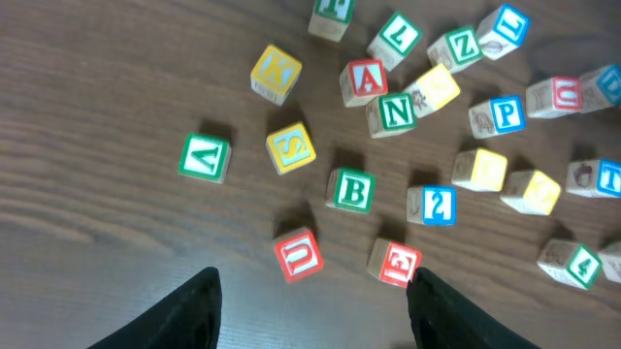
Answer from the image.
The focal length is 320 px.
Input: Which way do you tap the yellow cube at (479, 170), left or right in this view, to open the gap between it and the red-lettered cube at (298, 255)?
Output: Right
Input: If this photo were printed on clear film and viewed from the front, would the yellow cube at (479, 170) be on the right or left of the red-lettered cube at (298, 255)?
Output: Right
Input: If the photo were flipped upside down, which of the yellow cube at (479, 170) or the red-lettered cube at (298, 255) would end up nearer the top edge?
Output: The red-lettered cube
